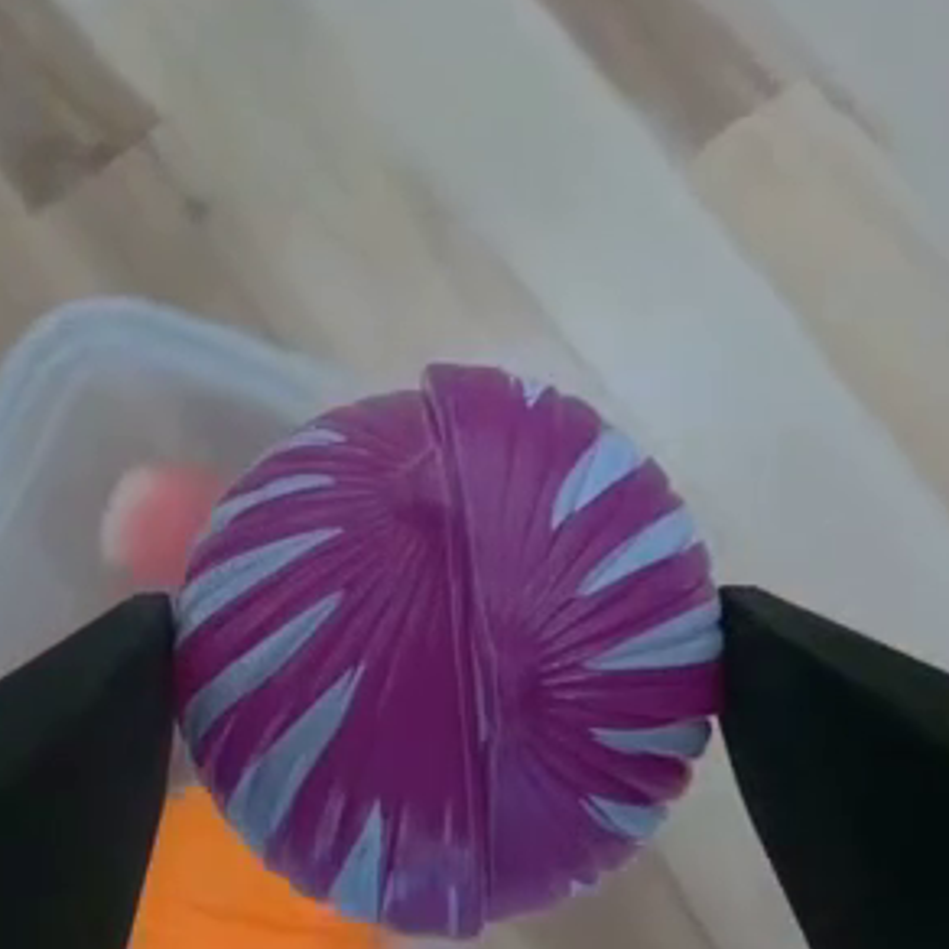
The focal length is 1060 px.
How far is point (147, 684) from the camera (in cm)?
9.3
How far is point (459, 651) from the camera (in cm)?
8.9
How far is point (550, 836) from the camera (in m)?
0.09
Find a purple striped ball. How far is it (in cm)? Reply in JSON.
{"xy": [446, 609], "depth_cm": 9.1}
